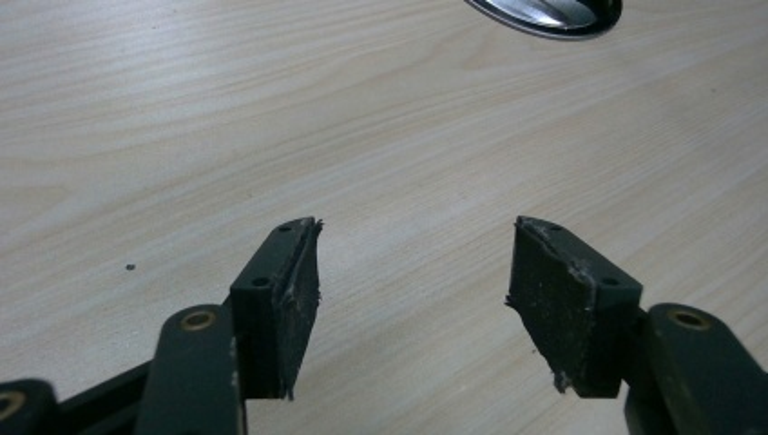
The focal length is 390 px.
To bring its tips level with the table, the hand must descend 2.0 in.
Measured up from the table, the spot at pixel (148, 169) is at 0.0 in.
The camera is 5.9 in above the table.
